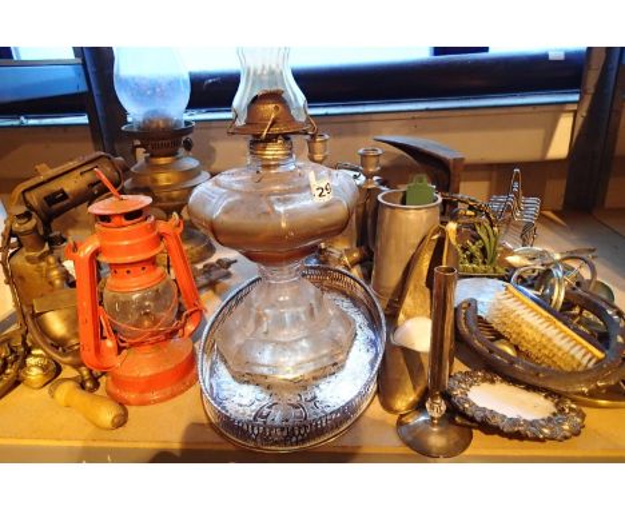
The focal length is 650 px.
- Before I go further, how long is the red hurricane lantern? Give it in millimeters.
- about 244 mm
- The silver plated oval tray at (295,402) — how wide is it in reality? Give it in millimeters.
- about 201 mm
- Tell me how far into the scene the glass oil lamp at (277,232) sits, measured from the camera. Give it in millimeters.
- about 631 mm
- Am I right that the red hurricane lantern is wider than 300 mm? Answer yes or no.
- no
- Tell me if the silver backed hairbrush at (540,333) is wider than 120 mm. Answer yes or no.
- no
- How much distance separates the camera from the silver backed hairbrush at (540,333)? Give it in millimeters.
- about 673 mm
